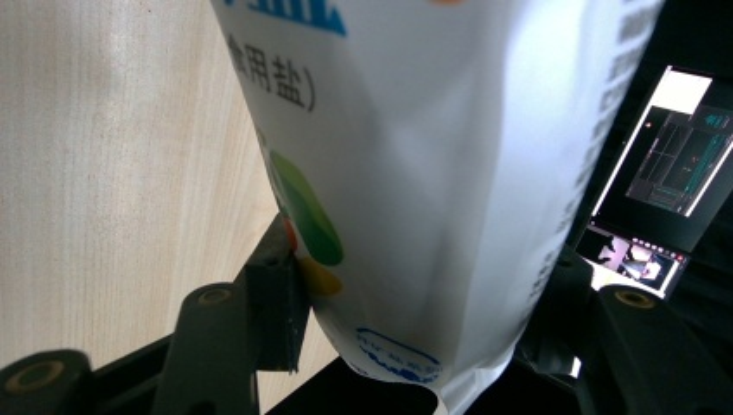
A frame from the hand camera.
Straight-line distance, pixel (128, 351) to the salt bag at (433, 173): 23.2 cm.
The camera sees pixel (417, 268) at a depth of 6.1 cm.
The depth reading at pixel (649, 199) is 142.5 cm.
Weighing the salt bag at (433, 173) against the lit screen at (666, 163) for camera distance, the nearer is the salt bag.
